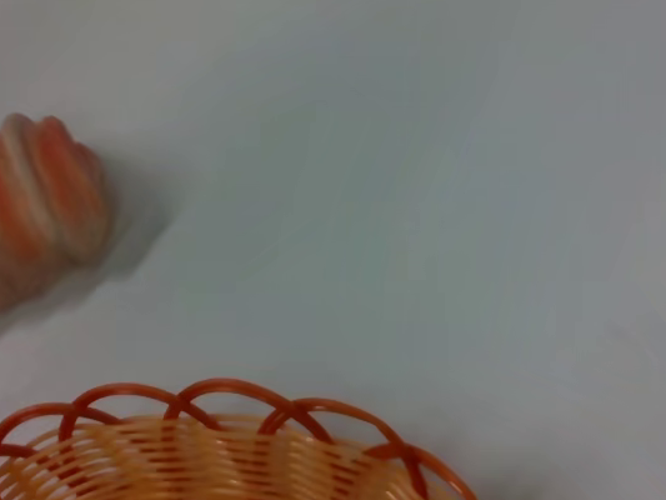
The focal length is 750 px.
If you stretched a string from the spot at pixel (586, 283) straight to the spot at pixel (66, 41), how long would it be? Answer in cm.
24.5 cm
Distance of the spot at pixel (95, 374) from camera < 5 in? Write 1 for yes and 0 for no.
0
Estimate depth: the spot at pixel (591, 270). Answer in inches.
9.6 in
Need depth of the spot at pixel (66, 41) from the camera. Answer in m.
0.340 m
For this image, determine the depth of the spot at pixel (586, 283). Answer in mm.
242 mm
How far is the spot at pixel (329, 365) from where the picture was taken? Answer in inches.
9.7 in
